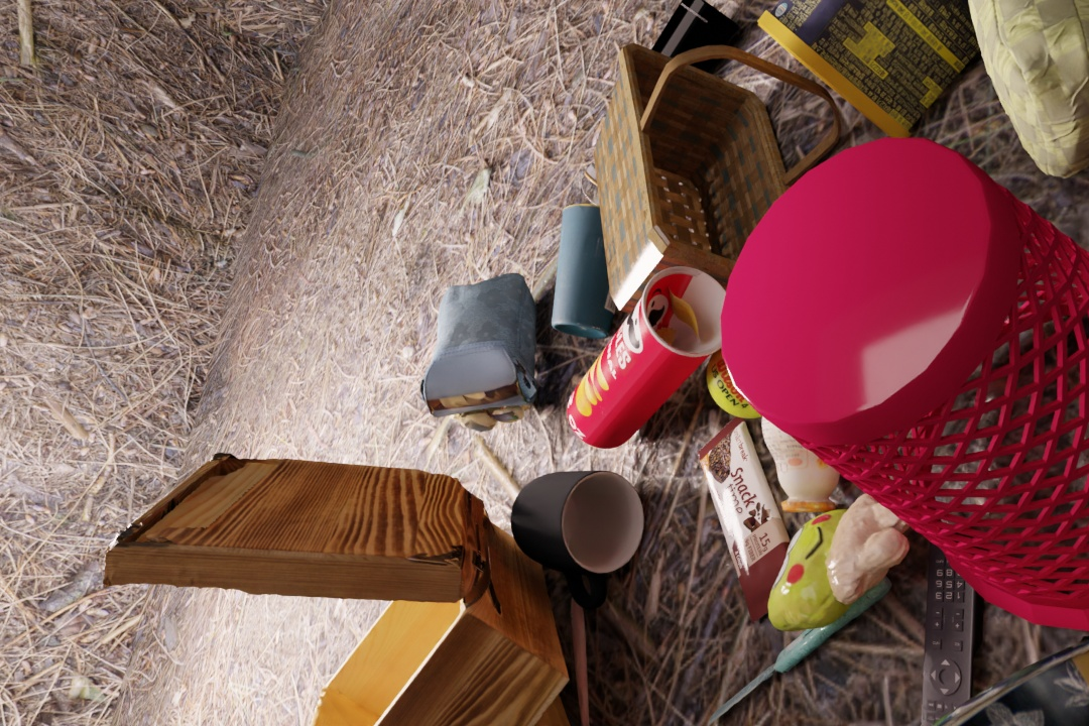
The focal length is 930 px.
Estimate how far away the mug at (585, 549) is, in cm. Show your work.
Edges: (587, 471), (587, 610)
Physical size parallel to the image plane: about 12.1 cm
Apparent size = 610 - 471 = 139 px
Depth = focal length * physical size / apparent size = 930 * 12.1 / 139 = 81.0 cm
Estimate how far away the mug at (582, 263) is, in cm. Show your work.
Edges: (592, 204), (579, 336)
Physical size parallel to the image plane: about 13.5 cm
Apparent size = sqrt((592 - 579)^2 + (336 - 204)^2) = 133 px
Depth = focal length * physical size / apparent size = 930 * 13.5 / 133 = 94.4 cm
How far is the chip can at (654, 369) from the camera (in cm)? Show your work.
Edges: (708, 275), (592, 447)
Physical size parallel to the image plane: about 16.7 cm
Apparent size = sqrt((708 - 592)^2 + (447 - 275)^2) = 207 px
Depth = focal length * physical size / apparent size = 930 * 16.7 / 207 = 75.0 cm
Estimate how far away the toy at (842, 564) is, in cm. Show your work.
Edges: (769, 619), (893, 514)
Physical size parallel to the image plane: about 10.1 cm
Apparent size = sqrt((893 - 769)^2 + (619 - 514)^2) = 162 px
Depth = focal length * physical size / apparent size = 930 * 10.1 / 162 = 58.0 cm
